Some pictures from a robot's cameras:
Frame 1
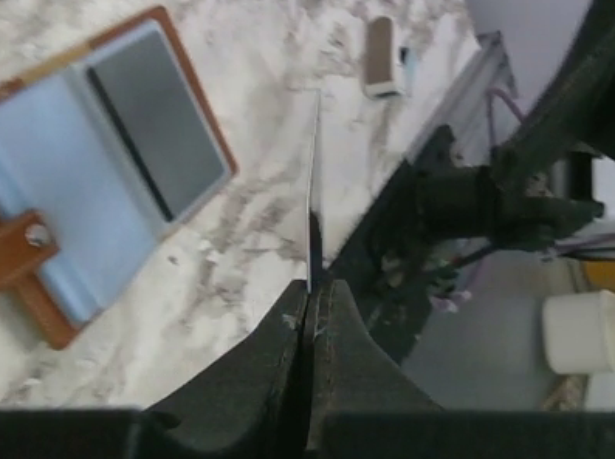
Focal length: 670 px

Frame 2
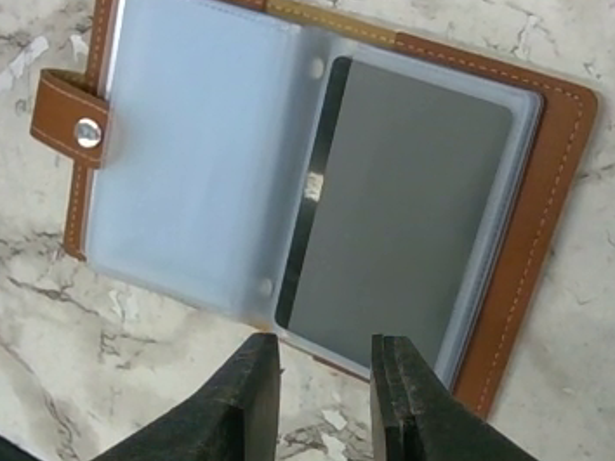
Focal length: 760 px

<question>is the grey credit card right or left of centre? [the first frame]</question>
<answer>Left.</answer>
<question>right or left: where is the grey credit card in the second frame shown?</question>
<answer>Right.</answer>
